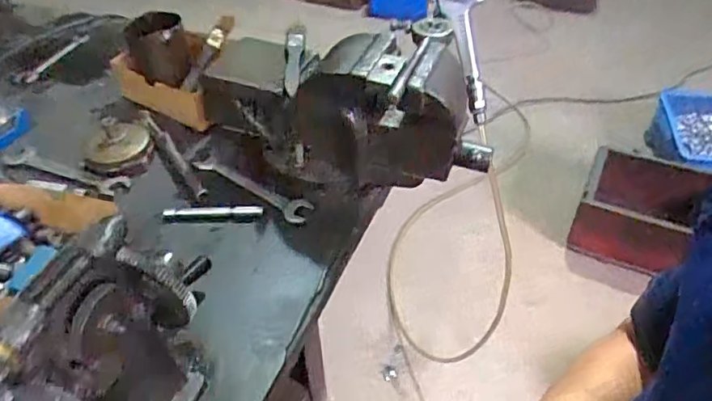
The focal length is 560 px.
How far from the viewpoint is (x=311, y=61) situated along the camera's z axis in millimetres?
655

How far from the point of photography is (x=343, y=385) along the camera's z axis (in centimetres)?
110.6

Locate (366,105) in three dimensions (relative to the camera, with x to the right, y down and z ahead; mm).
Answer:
(10, -99, 584)

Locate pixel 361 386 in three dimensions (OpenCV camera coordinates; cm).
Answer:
(1.0, 36.9, 111.7)

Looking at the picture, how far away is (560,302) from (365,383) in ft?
1.613

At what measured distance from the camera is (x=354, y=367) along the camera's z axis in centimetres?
115.2

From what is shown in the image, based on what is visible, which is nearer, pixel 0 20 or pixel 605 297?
pixel 0 20

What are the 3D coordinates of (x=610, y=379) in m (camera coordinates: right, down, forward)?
(0.180, 0.127, 0.398)

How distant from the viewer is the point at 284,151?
646 mm

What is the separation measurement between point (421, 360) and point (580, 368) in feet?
2.519

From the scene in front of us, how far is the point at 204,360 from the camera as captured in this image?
48.4cm

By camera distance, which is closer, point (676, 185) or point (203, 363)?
point (203, 363)

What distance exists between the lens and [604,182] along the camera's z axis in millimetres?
1397

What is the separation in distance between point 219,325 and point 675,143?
1464mm

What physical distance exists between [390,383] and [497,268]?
370mm

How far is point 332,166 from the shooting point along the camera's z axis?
652 mm

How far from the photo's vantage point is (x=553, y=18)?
83.06 inches

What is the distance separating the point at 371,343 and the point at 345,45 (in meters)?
0.760

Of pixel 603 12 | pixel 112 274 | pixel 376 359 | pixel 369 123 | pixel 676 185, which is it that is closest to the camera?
pixel 112 274

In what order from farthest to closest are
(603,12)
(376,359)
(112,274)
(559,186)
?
1. (603,12)
2. (559,186)
3. (376,359)
4. (112,274)

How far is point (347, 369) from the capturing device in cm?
114.4

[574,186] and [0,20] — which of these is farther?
[574,186]

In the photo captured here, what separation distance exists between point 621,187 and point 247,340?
1.203 meters
